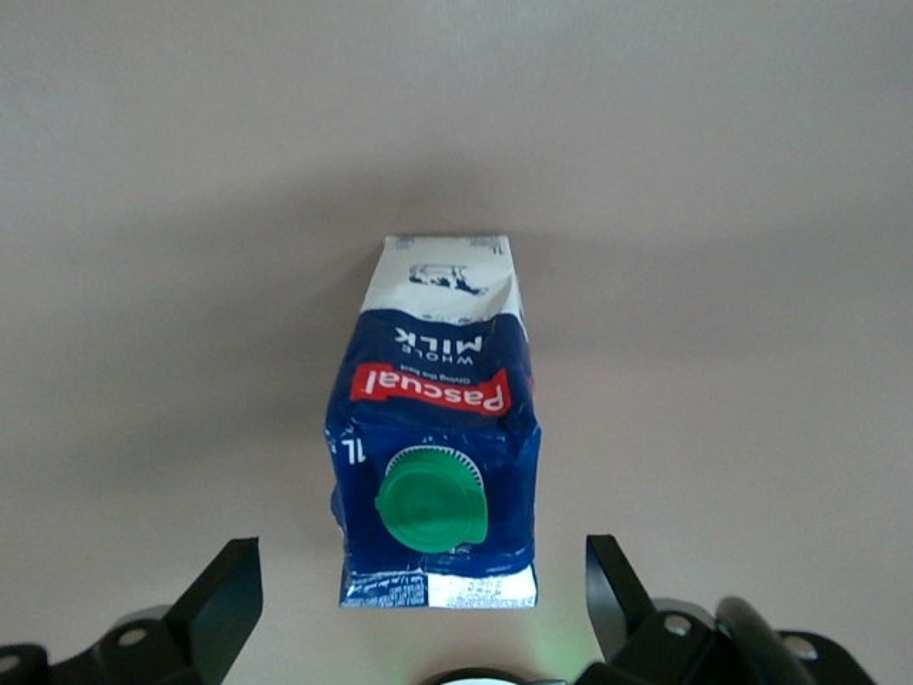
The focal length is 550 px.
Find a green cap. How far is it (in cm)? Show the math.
Pixel: (432, 505)
Edge pixels: (378, 509), (483, 488)
Apparent size = √((483 − 378)² + (509 − 488)²) = 107 px
True size ≈ 3.3 cm
Distance from the camera = focal length × true size / apparent size = 550 × 3.3 / 107 = 17.0 cm
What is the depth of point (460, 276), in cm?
27.7
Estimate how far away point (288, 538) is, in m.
0.436
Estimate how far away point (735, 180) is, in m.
0.325
